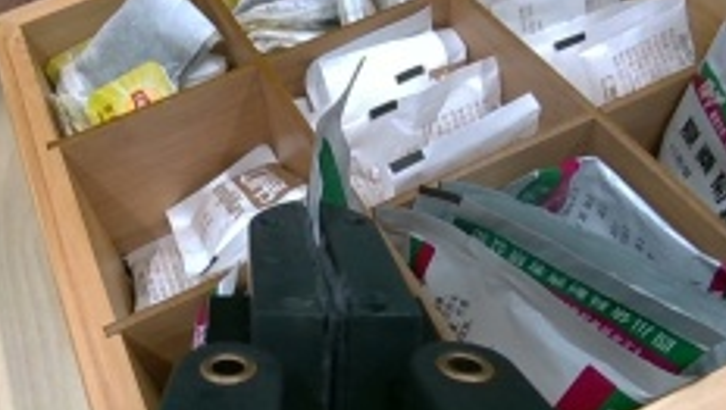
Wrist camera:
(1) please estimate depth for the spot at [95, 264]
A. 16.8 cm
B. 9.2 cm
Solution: A. 16.8 cm
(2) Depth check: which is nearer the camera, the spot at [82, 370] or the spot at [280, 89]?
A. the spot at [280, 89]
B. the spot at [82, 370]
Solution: B. the spot at [82, 370]
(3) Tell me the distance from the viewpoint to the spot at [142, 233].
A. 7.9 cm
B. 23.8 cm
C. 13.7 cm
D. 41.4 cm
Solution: B. 23.8 cm
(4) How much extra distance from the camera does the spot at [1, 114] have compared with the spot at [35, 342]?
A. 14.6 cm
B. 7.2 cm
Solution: B. 7.2 cm
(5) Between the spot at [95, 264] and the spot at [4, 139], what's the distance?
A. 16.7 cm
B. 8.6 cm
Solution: A. 16.7 cm
